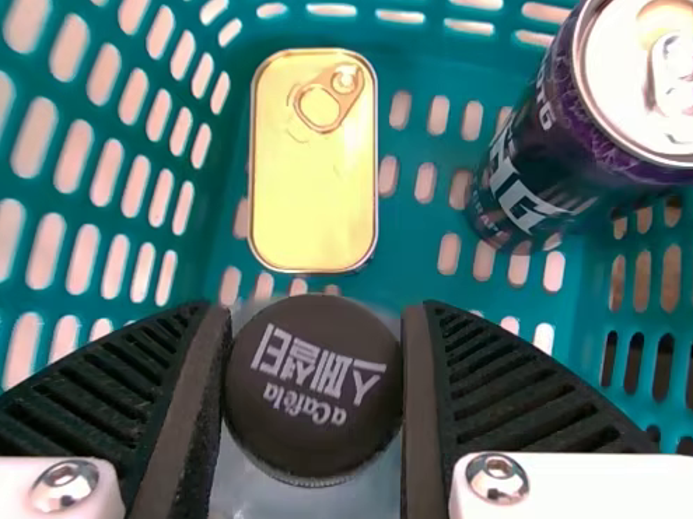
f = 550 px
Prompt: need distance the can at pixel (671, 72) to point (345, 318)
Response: It's about 3.9 in.

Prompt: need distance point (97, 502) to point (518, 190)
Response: It's about 6.4 in.

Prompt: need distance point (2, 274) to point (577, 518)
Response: It's about 6.6 in.

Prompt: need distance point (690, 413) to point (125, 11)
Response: It's about 9.6 in.

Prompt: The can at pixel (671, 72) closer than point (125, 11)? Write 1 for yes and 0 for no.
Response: 1

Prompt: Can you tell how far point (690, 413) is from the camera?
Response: Its depth is about 7.1 in.

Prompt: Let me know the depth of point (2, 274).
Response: That's 6.5 in.

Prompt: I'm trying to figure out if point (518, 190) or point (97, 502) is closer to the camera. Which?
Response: Point (97, 502), it seems.

